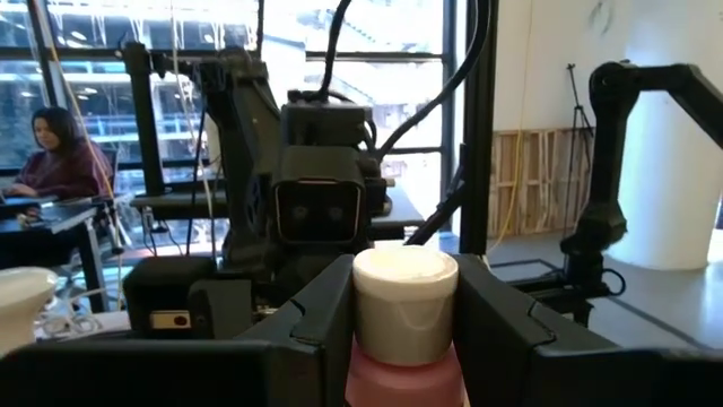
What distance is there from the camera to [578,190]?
3518 millimetres

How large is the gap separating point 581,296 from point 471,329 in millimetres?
700

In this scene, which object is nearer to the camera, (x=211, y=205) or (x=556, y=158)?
(x=211, y=205)

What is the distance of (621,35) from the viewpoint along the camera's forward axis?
291.1 cm

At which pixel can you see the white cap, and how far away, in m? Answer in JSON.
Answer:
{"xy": [373, 305], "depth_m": 0.084}

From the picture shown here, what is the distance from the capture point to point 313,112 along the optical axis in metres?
0.24

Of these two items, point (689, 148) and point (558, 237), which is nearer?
point (689, 148)

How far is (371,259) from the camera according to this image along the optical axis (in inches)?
3.66

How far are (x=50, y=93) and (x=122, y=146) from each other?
572mm

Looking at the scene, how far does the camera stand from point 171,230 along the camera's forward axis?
1.09 metres

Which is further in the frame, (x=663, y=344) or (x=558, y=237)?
(x=558, y=237)

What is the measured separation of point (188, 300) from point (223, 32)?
3.22 metres

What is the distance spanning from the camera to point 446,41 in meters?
3.22

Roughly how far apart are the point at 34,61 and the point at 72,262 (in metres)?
1.84

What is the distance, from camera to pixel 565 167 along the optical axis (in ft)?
11.28

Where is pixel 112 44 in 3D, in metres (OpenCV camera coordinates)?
(-1.894, -1.217, 2.712)

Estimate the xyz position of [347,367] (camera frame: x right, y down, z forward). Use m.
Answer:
(-0.004, 0.038, 0.087)

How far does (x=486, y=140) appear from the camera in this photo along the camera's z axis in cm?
55.3
